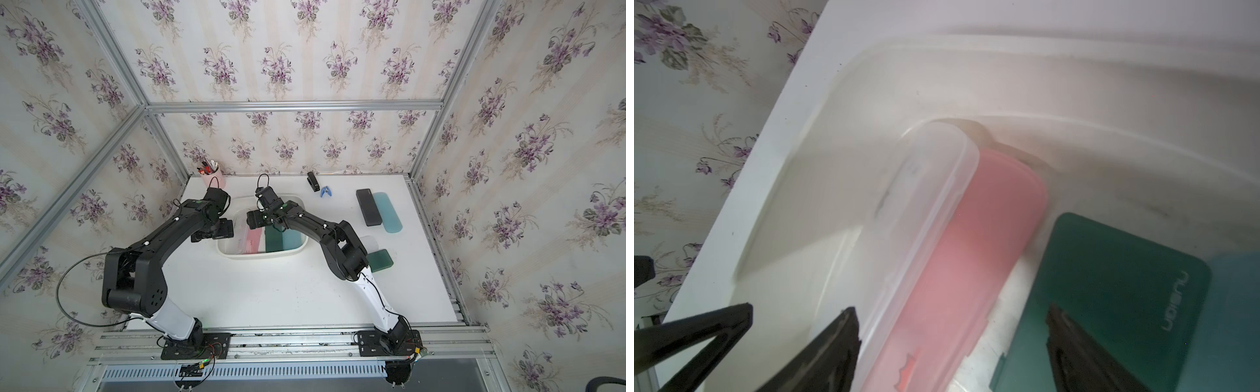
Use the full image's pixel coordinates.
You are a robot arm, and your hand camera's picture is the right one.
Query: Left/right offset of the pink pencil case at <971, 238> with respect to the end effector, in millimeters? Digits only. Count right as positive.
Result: 14
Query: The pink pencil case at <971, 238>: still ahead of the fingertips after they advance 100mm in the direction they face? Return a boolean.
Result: false
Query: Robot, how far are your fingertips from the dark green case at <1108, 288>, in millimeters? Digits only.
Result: 84
